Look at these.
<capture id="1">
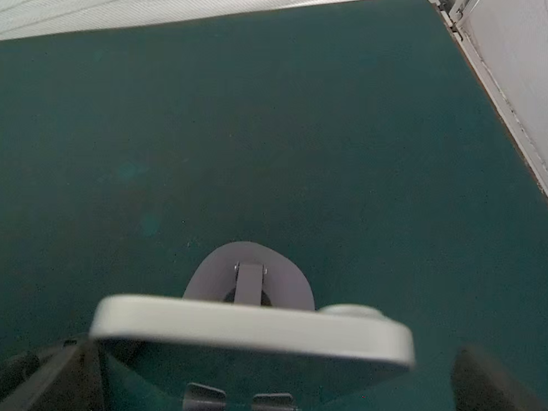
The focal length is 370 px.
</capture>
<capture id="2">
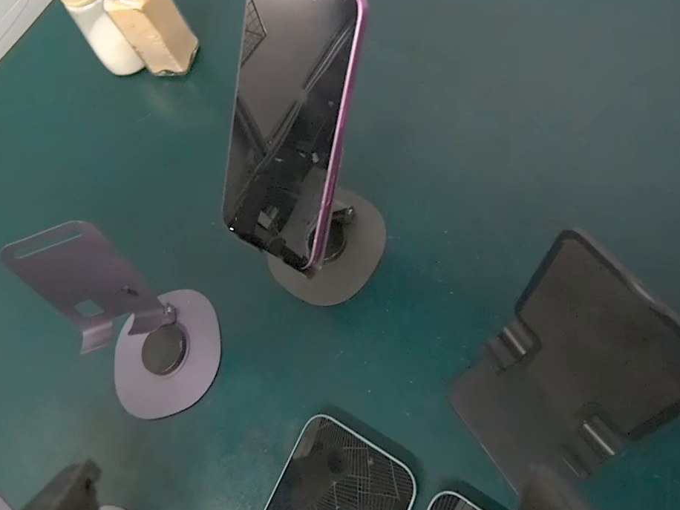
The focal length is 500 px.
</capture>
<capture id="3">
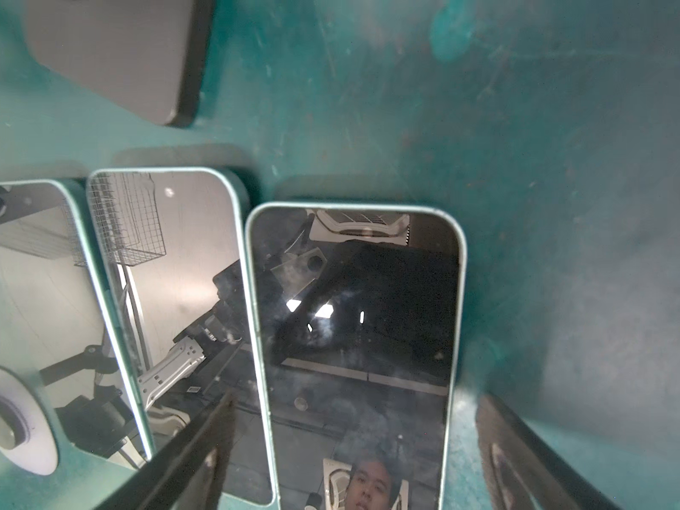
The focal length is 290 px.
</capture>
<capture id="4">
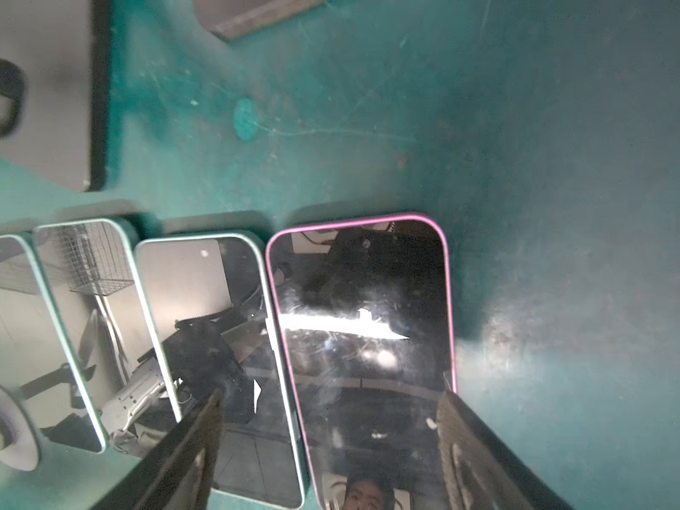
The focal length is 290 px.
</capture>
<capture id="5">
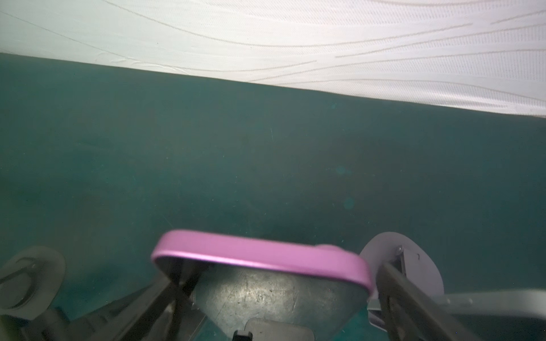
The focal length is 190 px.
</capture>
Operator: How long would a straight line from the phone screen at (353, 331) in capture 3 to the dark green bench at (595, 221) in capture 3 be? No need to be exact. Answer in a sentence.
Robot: The distance separating the phone screen at (353, 331) in capture 3 and the dark green bench at (595, 221) in capture 3 is roughly 8 cm.
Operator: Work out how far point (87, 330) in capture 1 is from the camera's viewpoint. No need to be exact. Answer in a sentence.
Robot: Measured from the camera, point (87, 330) in capture 1 is 24 cm away.
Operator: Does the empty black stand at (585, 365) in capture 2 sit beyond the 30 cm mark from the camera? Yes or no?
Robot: No.
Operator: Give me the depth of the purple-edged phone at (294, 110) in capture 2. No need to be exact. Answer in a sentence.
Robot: Along the camera's viewing axis, the purple-edged phone at (294, 110) in capture 2 is 26 cm out.
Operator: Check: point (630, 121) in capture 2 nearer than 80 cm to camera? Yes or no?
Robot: Yes.
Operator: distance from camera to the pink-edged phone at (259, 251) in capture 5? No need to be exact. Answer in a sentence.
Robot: From the lens, the pink-edged phone at (259, 251) in capture 5 is about 6 cm away.
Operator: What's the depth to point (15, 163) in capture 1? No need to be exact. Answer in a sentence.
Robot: From the look of it, point (15, 163) in capture 1 is 27 cm from the camera.
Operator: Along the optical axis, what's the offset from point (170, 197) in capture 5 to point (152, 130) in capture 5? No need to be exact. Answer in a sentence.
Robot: Relative to the camera, point (152, 130) in capture 5 is deeper than point (170, 197) in capture 5 by 5 cm.
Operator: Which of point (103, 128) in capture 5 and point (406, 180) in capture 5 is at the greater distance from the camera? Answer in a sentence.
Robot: Between point (103, 128) in capture 5 and point (406, 180) in capture 5, the more distant from the lens is point (103, 128) in capture 5.
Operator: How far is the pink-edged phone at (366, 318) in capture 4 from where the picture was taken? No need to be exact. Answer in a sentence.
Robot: From the lens, the pink-edged phone at (366, 318) in capture 4 is about 12 cm away.
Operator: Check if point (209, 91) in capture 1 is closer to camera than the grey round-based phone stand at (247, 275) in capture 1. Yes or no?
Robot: No.
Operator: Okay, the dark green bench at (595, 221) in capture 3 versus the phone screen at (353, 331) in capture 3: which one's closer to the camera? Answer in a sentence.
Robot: When the dark green bench at (595, 221) in capture 3 and the phone screen at (353, 331) in capture 3 are compared by distance to the camera, the closer is the dark green bench.
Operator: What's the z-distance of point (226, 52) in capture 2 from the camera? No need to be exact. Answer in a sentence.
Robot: The depth of point (226, 52) in capture 2 is 46 cm.
